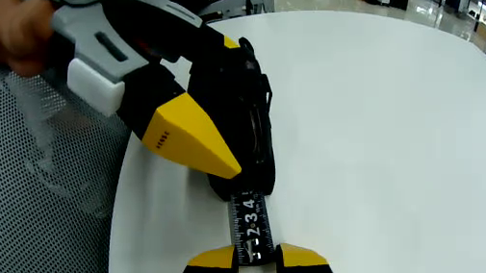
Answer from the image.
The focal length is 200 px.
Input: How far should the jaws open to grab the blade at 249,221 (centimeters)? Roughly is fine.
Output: approximately 2 centimeters
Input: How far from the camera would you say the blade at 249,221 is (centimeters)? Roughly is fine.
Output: approximately 12 centimeters
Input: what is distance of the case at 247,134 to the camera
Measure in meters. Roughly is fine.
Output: approximately 0.11 meters
